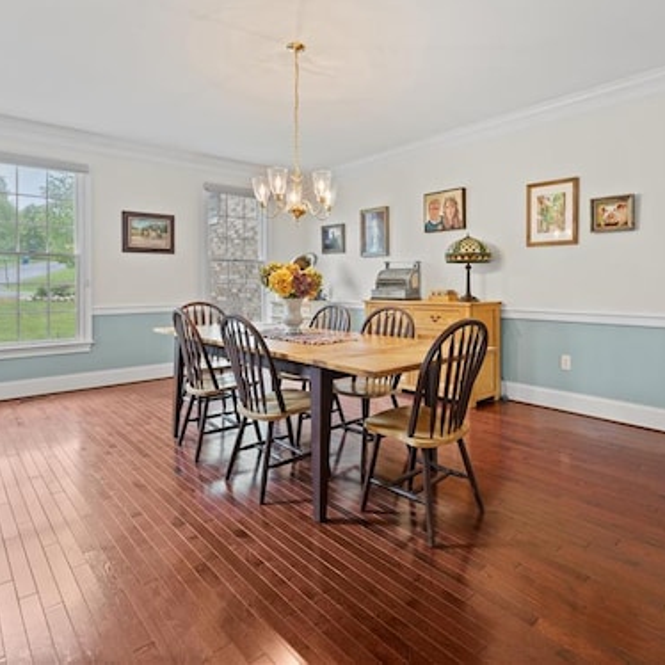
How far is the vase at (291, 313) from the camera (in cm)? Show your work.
Edges: (293, 297), (293, 334)
True size ≈ 25.2 cm
Size in pixels = 334 - 297 = 37 px
Focal length ≈ 490 px
Distance from the camera = focal length * true size / size in pixels = 490 * 25.2 / 37 = 333.7 cm
